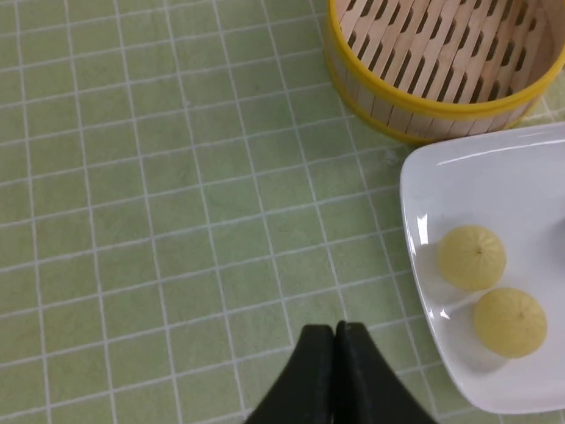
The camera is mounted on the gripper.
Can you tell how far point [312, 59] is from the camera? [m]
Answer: Depth: 0.553 meters.
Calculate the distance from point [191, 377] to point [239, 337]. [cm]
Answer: roughly 4.9 centimeters
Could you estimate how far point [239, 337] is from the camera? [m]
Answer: 0.455 meters.
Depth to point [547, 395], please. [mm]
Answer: 429 millimeters from the camera.
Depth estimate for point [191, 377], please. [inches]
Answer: About 17.5 inches from the camera.
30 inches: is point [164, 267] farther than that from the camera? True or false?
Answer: false
